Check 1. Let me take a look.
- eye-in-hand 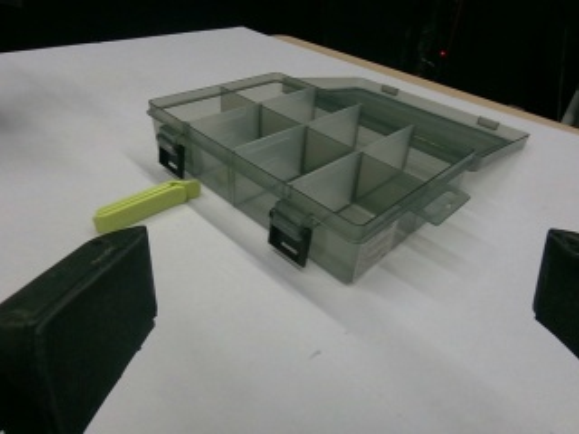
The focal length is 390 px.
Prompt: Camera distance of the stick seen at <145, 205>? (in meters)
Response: about 0.241 m

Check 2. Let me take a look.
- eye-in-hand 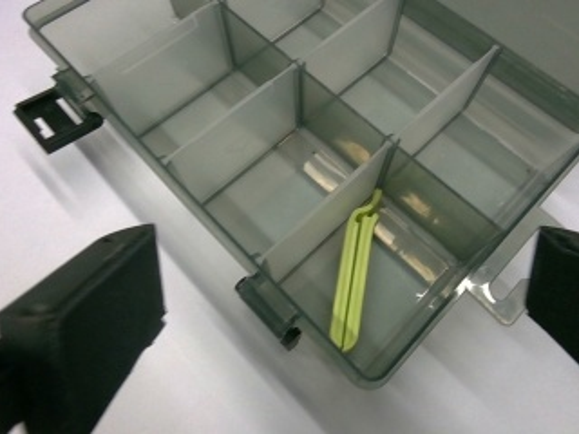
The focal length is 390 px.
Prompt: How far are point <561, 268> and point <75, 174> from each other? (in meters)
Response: about 0.188 m

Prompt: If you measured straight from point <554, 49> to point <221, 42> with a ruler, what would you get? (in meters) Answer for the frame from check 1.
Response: about 1.735 m

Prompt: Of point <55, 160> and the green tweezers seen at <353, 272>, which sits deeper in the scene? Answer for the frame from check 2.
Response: point <55, 160>

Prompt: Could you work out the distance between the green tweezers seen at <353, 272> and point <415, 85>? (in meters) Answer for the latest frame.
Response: about 0.102 m

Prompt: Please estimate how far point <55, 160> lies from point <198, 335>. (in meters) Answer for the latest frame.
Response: about 0.108 m

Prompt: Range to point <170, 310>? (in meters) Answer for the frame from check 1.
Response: about 0.190 m

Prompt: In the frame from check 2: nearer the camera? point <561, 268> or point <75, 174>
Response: point <561, 268>

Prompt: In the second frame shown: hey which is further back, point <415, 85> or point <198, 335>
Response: point <415, 85>

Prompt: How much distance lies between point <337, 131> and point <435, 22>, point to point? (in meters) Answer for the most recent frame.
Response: about 0.066 m

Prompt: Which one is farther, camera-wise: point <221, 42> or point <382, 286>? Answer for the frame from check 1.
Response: point <221, 42>

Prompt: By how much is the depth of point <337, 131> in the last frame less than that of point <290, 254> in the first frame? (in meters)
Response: 0.051 m

